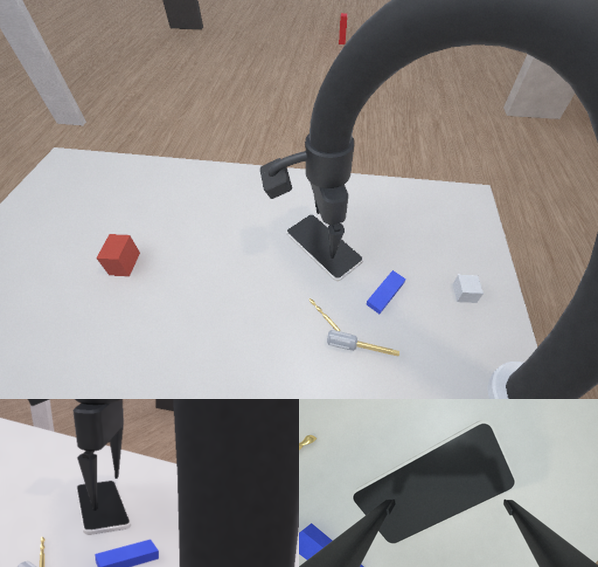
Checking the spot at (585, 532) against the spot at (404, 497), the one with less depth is the spot at (404, 497).
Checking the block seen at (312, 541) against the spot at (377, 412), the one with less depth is the spot at (377, 412).
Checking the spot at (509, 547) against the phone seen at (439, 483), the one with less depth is the phone seen at (439, 483).
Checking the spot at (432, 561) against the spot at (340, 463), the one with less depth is the spot at (340, 463).
